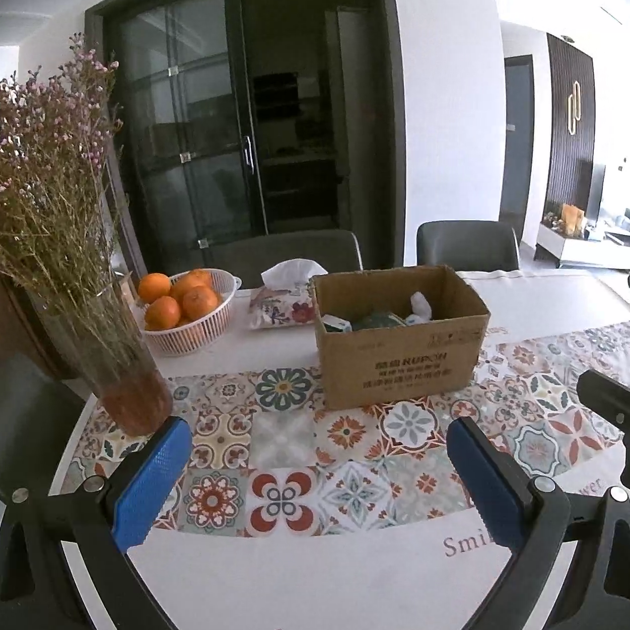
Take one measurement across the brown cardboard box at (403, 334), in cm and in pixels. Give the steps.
Actual size ≈ 20.7 cm
Edge pixels: (394, 268), (412, 397)
Apparent size = √((412 − 394)² + (397 − 268)²) = 130 px
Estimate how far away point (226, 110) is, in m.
1.190
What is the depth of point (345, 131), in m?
1.420
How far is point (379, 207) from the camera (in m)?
1.692
